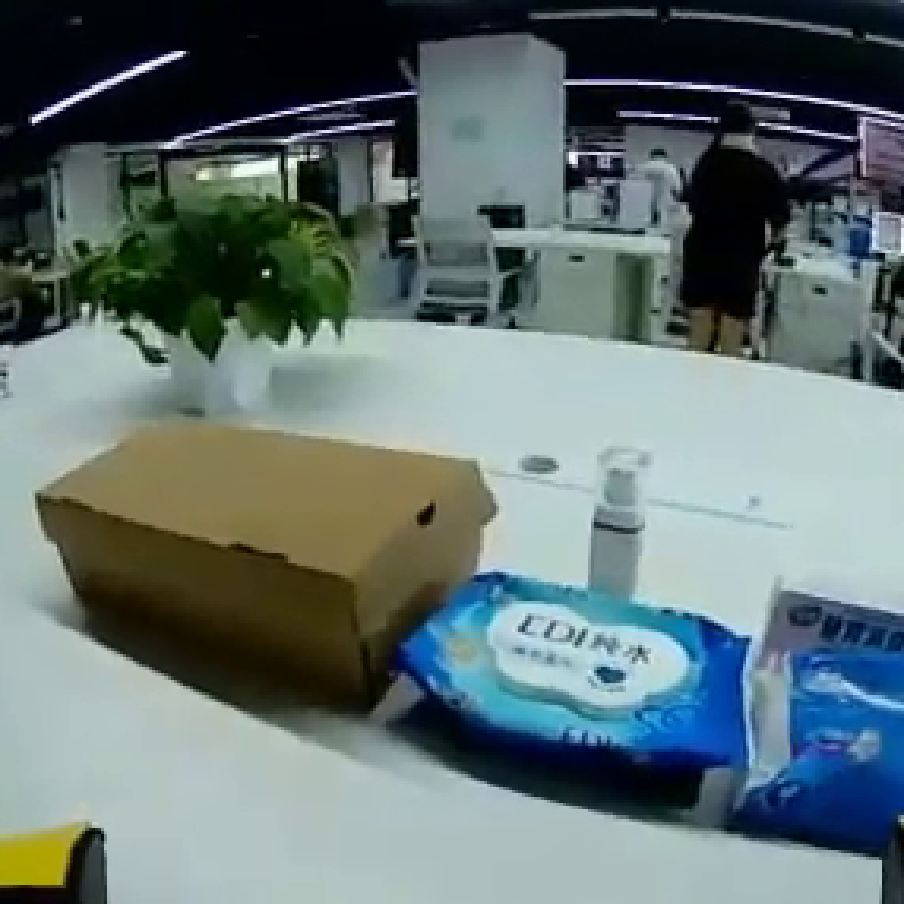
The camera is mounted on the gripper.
(1) To get to the blue wipes pack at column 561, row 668, must the potted plant move right or left in the picture?
Solution: right
(2) The spot occupied by the box at column 279, row 554 is where the blue wipes pack at column 561, row 668 needs to end up; what move in the camera's left/right, up/down and forward/back directions gets it there? (in centimetres) Use signs: + is right and up and forward.
Solution: (-14.5, +5.8, +0.0)
(3) To get the potted plant to the blue wipes pack, which way does it have to go in the frame: down or up?
Solution: down
(4) From where the camera sits, is the box at column 279, row 554 closer or farther than the potted plant?
Solution: closer
